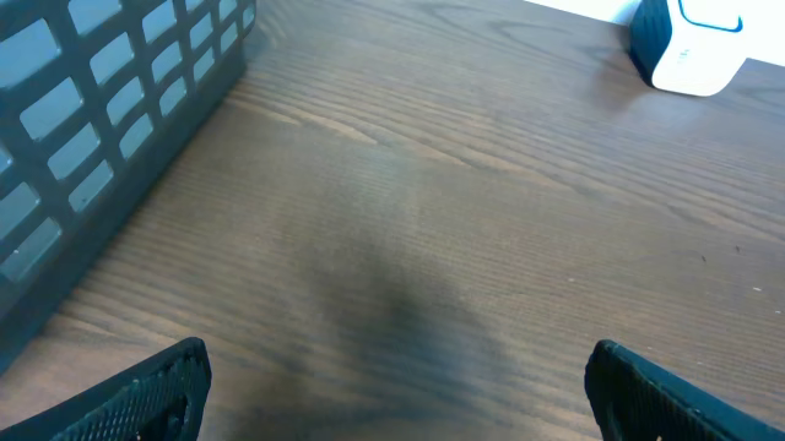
Please estimate the fingertips' distance from the tall grey plastic basket at 120,67.
1. 30.6 inches 2. 14.5 inches 3. 6.8 inches 4. 3.2 inches
-> 3
